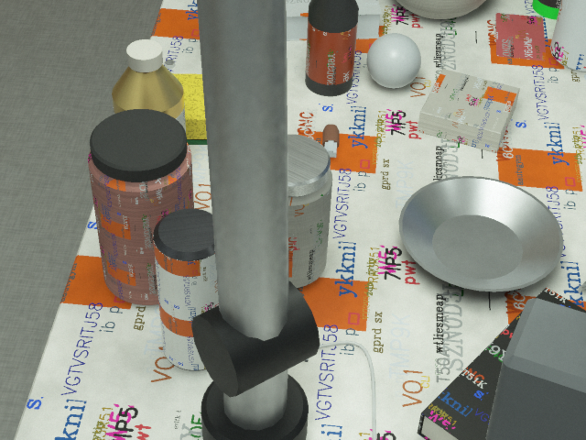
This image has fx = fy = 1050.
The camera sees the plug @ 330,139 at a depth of 1.03 metres.
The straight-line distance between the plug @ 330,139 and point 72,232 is 0.94 metres.
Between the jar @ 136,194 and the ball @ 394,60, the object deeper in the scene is the ball.
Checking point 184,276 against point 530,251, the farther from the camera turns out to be point 530,251.
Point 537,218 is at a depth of 0.95 metres.
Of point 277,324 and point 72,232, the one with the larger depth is point 72,232.
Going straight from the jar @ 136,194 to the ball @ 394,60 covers 0.38 metres.
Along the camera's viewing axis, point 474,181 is 0.98 metres out.
